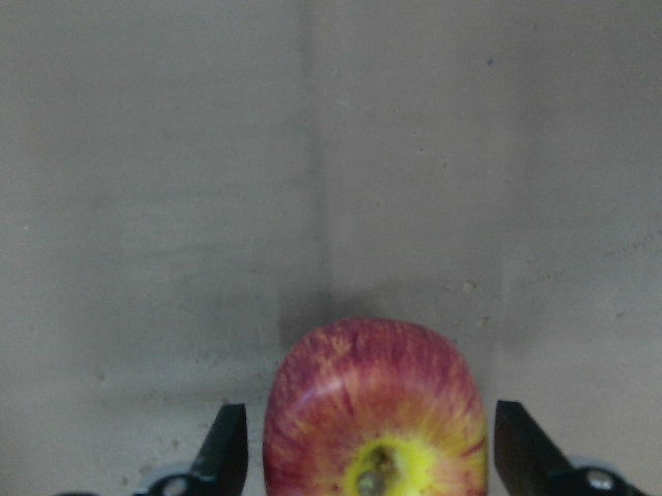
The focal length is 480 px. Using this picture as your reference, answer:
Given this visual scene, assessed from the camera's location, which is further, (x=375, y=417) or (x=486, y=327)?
(x=486, y=327)

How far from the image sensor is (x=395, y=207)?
0.559ft

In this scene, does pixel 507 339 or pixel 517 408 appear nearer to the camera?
pixel 517 408

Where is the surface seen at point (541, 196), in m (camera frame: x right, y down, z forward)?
(0.074, -0.019, 0.169)

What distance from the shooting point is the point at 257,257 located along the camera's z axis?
17.3cm

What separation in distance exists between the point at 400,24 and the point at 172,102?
0.083 metres

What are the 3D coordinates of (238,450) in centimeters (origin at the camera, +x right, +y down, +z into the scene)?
(-2.7, 5.8, 13.8)

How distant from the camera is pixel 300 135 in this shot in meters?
0.168

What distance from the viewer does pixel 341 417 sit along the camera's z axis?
119 mm

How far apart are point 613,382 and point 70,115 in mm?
219

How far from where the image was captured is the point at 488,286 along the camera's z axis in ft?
0.568

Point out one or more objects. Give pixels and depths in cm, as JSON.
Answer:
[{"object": "apple", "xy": [374, 412], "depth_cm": 11.9}]

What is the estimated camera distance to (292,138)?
16.8 centimetres

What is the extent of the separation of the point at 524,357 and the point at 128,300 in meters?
0.147

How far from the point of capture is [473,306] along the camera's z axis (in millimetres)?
174

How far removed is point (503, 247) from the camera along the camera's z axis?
0.171m

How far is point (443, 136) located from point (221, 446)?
121 millimetres

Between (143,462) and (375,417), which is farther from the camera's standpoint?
(143,462)
